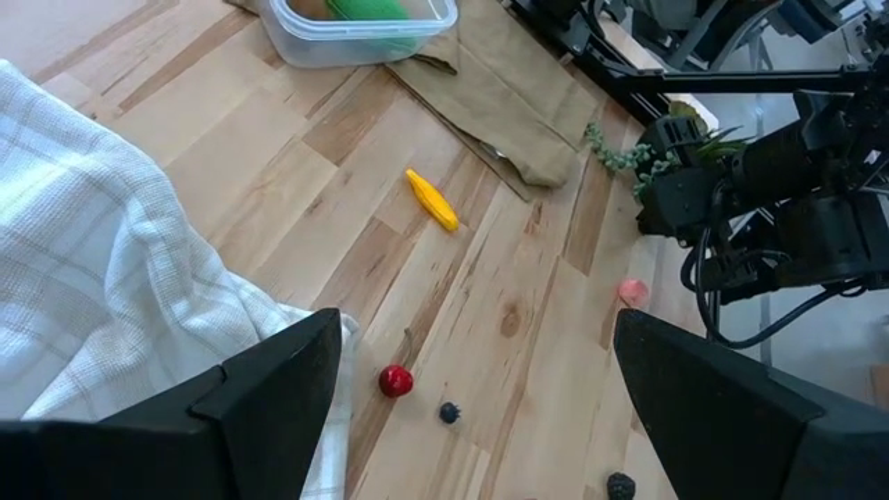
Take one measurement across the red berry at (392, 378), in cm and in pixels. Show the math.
Actual span ≈ 2.4 cm
Opposite edges: (383, 369), (407, 393)
Apparent span = √((407 − 383)² + (393 − 369)²) = 34 px
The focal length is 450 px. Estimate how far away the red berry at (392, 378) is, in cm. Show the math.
Depth = focal length × actual span ÷ apparent span = 450 × 2.4 ÷ 34 = 31.8 cm
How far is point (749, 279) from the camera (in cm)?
40.1
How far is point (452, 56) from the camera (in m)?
0.480
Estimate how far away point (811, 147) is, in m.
0.362
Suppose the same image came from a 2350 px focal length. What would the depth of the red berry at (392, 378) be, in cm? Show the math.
Depth = focal length × actual span ÷ apparent span = 2350 × 2.4 ÷ 34 = 165.9 cm
